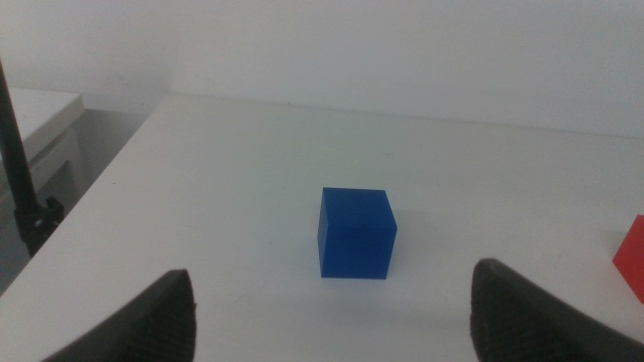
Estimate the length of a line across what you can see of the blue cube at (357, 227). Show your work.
Physical size ~ 6.8 cm
Edges: (355, 278), (359, 189)
Apparent size = sqrt((359 - 355)**2 + (278 - 189)**2) = 89 px
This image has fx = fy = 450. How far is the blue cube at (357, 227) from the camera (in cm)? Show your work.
Distance = focal length * physical size / apparent size = 450 * 6.8 / 89 = 34.4 cm
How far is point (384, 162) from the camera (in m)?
0.518
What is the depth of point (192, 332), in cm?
11.5
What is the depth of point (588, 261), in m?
0.389
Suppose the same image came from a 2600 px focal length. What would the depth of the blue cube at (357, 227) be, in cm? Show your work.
Distance = focal length * physical size / apparent size = 2600 * 6.8 / 89 = 198.7 cm
